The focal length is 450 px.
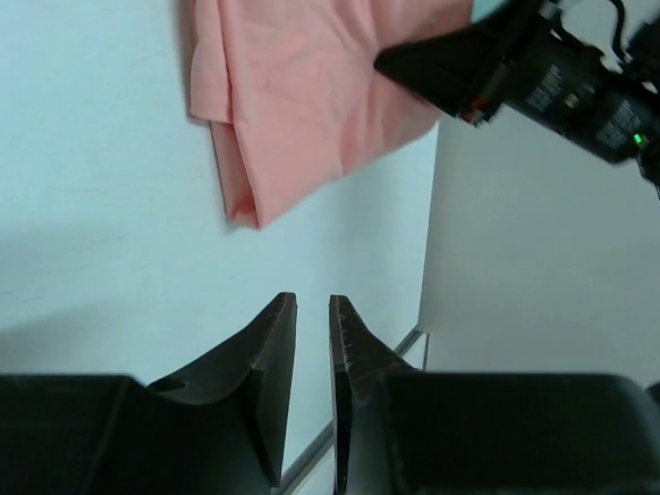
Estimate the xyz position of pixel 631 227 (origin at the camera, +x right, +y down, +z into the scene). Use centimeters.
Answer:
(44.6, -2.9, 65.5)

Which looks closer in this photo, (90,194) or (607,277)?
(90,194)

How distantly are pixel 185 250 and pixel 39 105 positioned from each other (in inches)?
4.33

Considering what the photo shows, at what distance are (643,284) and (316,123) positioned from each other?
1.955 ft

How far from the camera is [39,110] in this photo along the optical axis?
0.597 ft

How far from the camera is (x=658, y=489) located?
0.097 feet

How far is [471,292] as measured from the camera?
2.563ft

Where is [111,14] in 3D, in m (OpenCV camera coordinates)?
(-0.101, -0.108, 0.204)

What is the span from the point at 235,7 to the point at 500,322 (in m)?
0.681

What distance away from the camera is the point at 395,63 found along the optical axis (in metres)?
0.370

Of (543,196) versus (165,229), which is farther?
(543,196)

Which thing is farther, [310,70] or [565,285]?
[565,285]

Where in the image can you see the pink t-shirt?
(303, 80)

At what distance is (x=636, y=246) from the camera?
65.8 cm

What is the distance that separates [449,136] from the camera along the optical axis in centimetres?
73.7

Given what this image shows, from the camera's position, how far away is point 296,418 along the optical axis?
43.4 cm

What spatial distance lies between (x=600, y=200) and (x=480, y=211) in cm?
17.4

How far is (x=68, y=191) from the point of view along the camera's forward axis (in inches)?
7.79
